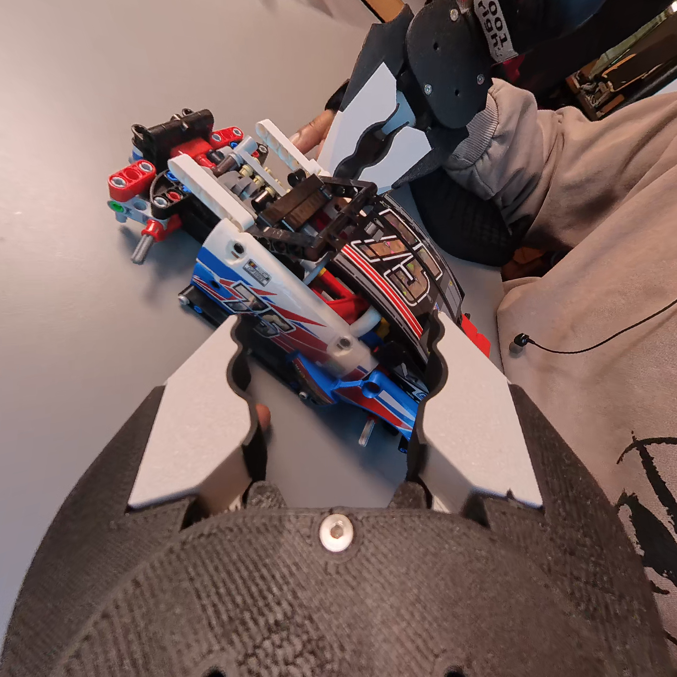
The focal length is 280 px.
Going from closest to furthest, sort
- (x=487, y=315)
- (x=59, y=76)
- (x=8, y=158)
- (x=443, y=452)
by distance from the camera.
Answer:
(x=443, y=452) < (x=8, y=158) < (x=59, y=76) < (x=487, y=315)

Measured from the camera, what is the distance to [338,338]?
0.429 feet

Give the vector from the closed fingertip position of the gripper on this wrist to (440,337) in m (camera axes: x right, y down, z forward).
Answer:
(0.040, 0.014, -0.042)

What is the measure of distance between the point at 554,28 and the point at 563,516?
215mm

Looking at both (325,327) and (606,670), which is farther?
(325,327)

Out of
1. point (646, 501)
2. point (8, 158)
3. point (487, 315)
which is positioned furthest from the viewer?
point (487, 315)

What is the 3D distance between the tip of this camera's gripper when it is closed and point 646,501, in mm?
276

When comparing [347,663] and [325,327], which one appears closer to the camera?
[347,663]

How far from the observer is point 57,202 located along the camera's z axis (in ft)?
0.427

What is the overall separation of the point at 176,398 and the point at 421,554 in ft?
0.238

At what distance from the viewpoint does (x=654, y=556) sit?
20.4 centimetres

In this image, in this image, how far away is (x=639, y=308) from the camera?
0.242 metres

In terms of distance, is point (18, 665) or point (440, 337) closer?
point (18, 665)

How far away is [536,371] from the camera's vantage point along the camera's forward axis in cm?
30.0

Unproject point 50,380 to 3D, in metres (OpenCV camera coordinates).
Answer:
(-0.111, 0.016, 0.110)

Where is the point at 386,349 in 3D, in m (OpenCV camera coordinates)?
(0.023, 0.005, 0.134)

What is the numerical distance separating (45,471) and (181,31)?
0.959 feet

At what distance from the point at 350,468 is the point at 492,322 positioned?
0.828 feet

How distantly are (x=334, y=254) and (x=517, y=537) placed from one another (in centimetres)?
10.7

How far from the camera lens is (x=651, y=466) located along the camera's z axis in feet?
0.704

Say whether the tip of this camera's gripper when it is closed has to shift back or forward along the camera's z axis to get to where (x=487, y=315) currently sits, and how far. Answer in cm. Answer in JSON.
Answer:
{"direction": "forward", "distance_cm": 17.4}

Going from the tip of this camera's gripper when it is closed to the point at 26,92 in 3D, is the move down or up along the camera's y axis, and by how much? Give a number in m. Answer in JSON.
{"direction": "up", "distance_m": 0.105}

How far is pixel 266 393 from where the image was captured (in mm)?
155

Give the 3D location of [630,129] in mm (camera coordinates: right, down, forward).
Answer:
(310, -222, 302)

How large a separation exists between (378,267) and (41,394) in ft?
0.469

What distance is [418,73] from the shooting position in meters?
0.189

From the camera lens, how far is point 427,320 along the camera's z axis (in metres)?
0.142
